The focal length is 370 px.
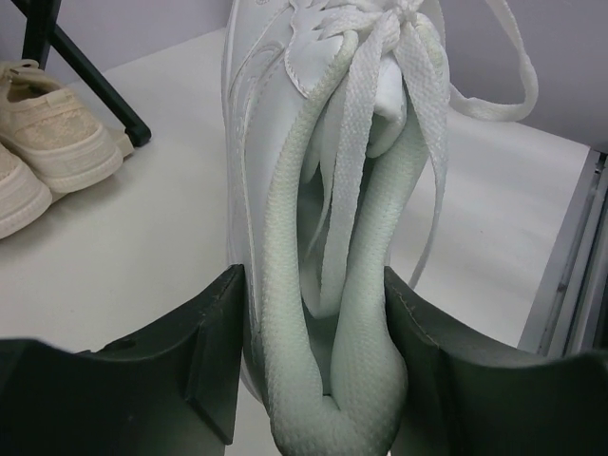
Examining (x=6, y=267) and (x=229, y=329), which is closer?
(x=229, y=329)

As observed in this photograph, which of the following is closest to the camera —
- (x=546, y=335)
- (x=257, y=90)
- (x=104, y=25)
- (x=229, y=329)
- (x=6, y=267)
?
(x=229, y=329)

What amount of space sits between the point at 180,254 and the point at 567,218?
16.42 inches

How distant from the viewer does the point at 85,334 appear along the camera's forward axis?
0.292m

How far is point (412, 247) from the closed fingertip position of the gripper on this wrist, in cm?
24.1

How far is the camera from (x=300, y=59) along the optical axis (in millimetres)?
127

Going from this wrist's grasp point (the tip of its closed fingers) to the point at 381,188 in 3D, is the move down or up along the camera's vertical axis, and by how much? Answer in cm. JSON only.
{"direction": "up", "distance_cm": 3.3}

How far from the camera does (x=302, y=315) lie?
110 millimetres

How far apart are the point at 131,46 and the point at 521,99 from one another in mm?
657

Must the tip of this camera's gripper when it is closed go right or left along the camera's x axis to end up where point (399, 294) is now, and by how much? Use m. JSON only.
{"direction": "right", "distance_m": 0.026}

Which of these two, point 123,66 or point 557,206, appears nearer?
point 557,206

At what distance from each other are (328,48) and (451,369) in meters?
0.100

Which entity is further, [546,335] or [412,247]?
[412,247]

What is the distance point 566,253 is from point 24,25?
721 millimetres

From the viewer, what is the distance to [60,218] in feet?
1.244

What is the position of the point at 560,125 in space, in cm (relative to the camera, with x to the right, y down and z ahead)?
(39.1, -15.9, 56.8)

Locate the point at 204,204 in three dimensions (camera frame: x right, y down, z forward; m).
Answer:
(-0.112, -0.026, 0.399)

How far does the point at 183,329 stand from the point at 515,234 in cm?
38.7

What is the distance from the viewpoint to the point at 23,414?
3.9cm

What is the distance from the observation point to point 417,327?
3.43 inches

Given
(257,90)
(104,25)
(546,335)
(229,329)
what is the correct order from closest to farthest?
(229,329) → (257,90) → (546,335) → (104,25)

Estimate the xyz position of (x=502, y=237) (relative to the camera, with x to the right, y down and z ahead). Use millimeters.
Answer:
(200, 10, 381)

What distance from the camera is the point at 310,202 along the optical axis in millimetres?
127

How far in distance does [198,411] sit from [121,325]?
25.3cm

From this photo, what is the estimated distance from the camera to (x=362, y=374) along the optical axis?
0.097 m

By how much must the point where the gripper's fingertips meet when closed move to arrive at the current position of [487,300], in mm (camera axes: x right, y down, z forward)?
(158, 45, 178)

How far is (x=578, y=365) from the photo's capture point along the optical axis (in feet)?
0.127
